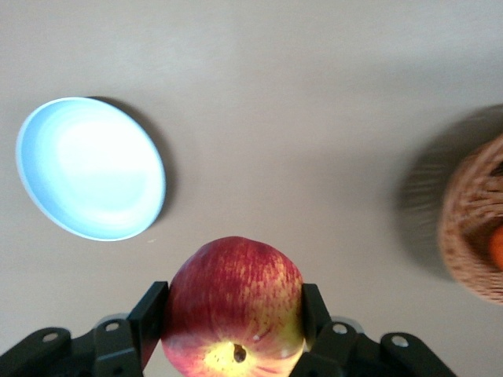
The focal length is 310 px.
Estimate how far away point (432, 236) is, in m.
0.41
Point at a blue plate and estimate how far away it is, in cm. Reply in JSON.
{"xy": [89, 165], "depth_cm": 41.5}
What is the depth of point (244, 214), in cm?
42.4
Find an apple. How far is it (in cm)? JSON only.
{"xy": [233, 314], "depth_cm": 12.5}
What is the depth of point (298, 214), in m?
0.42
